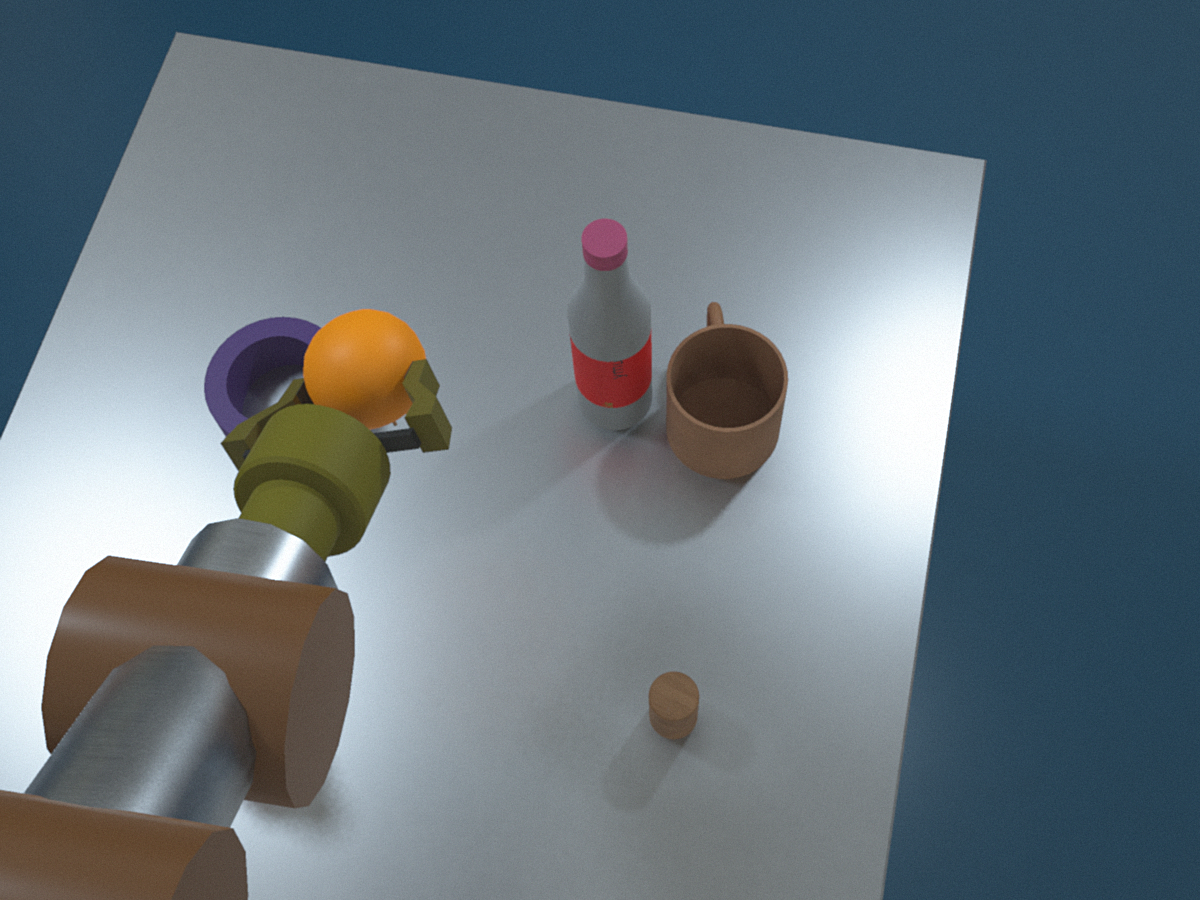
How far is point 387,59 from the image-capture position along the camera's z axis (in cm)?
228.9

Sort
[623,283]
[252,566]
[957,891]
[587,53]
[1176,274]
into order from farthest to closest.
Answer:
1. [587,53]
2. [1176,274]
3. [957,891]
4. [623,283]
5. [252,566]

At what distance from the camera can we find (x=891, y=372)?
1157 mm

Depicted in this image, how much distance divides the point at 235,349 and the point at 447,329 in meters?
0.170

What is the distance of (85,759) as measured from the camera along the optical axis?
574 millimetres

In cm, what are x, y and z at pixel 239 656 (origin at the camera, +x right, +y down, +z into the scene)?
(-16.1, 9.2, 64.7)

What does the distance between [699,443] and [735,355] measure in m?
0.086

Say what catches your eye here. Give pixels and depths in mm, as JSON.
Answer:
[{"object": "bottle", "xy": [610, 332], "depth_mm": 1011}]

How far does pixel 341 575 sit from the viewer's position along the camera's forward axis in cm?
110.4

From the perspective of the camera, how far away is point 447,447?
802 mm

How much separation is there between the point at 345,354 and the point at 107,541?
0.397 metres

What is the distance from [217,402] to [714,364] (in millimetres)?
386

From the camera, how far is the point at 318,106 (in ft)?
4.230

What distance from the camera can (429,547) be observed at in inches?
43.72

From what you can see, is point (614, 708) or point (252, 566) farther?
point (614, 708)

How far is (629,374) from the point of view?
106.5 centimetres

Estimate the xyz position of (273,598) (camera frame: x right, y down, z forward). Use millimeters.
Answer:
(-151, 68, 669)

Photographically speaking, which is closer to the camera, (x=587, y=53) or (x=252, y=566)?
(x=252, y=566)
